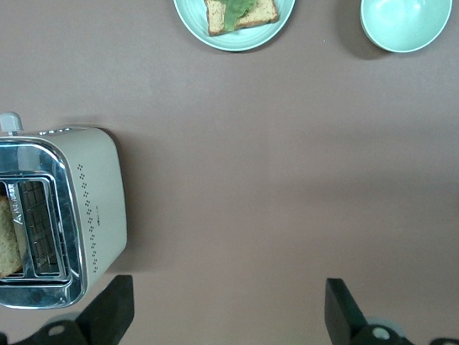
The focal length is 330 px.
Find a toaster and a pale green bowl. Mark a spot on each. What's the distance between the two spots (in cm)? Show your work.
Toaster: pixel (97, 211), depth ≈ 49.6 cm
Pale green bowl: pixel (407, 6), depth ≈ 52.1 cm
Offset across the image ≈ 58.5 cm
Depth offset = 52.1 - 49.6 = 2.5 cm
Distance = √(offset across the image² + depth offset²) = √(58.5² + 2.5²) = 58.6 cm
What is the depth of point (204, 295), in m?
0.66
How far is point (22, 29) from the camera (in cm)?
55.1
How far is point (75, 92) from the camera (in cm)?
57.3
